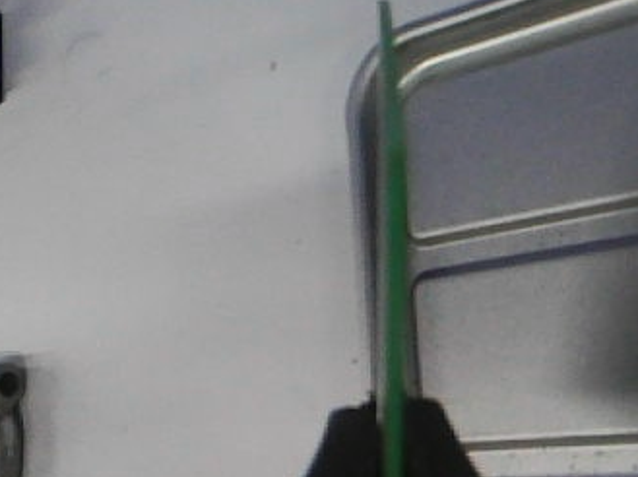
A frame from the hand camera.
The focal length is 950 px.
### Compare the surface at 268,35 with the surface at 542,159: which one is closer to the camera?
It's the surface at 542,159.

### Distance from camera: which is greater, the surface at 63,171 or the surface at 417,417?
The surface at 63,171 is the more distant one.

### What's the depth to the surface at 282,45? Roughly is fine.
Roughly 246 mm from the viewpoint.

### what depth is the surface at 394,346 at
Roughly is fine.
Roughly 146 mm from the viewpoint.

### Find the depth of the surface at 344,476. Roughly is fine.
Approximately 94 mm.

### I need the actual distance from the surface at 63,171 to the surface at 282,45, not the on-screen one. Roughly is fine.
Roughly 88 mm.

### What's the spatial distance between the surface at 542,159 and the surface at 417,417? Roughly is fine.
Just about 99 mm.

